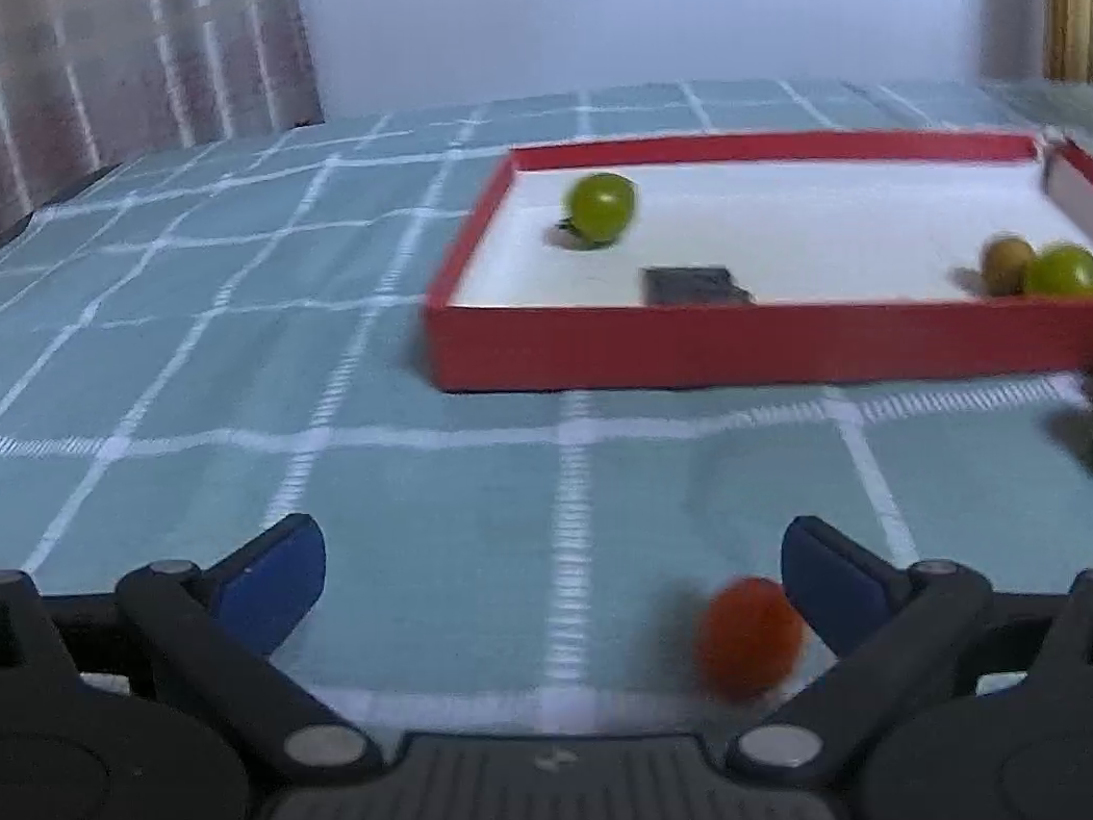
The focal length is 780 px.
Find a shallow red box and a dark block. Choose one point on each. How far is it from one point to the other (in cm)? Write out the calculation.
Shallow red box: at (827, 336), depth ≈ 23.9 cm
Dark block: at (696, 284), depth ≈ 25.1 cm
Difference in the image plane ≈ 4.4 cm
Depth difference = 25.1 - 23.9 = 1.2 cm
Total distance = √(difference in the image plane² + depth difference²) = √(4.4² + 1.2²) = 4.6 cm
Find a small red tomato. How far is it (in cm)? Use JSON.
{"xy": [748, 636], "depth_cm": 14.8}
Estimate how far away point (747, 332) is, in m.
0.241
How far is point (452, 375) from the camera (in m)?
0.266
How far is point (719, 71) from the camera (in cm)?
109.5
